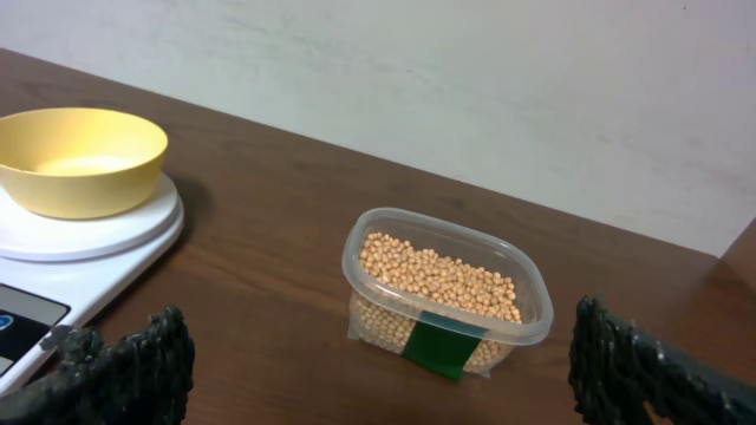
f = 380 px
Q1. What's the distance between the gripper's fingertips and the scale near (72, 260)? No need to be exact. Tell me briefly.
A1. It measures 27 centimetres.

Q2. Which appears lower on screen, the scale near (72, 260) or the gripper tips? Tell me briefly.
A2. In the camera image, the gripper tips appear lower than the scale near (72, 260).

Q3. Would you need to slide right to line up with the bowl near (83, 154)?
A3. no

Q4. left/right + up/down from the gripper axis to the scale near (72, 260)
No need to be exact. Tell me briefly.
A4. You'd move 21 centimetres left and 7 centimetres down.

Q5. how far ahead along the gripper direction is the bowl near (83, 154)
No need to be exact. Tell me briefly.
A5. That'd be 25 centimetres.

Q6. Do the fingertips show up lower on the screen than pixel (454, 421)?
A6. No.

